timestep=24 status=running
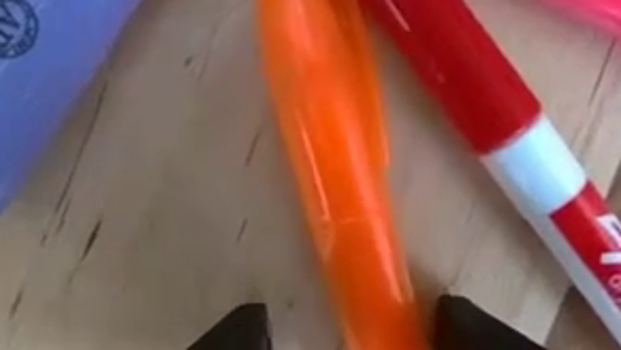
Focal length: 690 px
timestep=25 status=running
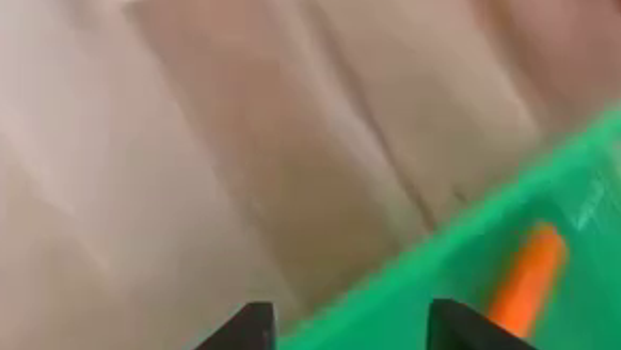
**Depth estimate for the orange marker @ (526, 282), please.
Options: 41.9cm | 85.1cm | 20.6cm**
20.6cm

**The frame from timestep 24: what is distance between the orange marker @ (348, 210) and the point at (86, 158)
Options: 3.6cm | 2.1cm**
3.6cm

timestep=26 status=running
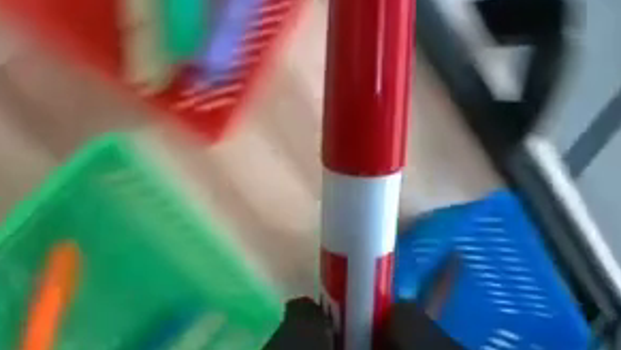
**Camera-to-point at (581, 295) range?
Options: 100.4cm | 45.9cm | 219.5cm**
45.9cm

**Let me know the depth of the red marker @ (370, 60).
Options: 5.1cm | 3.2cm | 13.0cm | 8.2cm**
8.2cm

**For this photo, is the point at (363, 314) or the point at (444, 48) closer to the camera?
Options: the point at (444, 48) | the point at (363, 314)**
the point at (363, 314)

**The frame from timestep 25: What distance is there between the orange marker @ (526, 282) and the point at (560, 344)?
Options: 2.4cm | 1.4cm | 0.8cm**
2.4cm

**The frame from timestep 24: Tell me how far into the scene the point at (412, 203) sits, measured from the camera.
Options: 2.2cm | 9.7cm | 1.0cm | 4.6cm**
9.7cm

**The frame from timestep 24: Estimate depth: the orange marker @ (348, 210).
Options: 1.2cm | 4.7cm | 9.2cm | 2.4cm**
9.2cm

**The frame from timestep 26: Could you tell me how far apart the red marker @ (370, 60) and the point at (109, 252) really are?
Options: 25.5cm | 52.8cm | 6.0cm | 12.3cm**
25.5cm

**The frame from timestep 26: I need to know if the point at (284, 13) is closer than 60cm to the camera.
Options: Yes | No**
Yes

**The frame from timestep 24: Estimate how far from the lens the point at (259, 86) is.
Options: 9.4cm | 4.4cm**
9.4cm

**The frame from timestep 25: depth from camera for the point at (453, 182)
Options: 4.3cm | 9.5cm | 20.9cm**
20.9cm

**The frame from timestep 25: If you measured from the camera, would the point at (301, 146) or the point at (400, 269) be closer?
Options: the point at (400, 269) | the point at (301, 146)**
the point at (400, 269)

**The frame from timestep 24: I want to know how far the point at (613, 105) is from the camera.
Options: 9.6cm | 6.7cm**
9.6cm

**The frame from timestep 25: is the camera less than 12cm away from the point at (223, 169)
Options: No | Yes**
No

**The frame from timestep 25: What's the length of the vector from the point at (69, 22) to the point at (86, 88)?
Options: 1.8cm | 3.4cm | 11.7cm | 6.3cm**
1.8cm

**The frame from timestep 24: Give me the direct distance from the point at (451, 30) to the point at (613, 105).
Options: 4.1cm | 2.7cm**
2.7cm

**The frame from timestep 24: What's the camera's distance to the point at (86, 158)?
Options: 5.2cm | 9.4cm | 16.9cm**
9.4cm

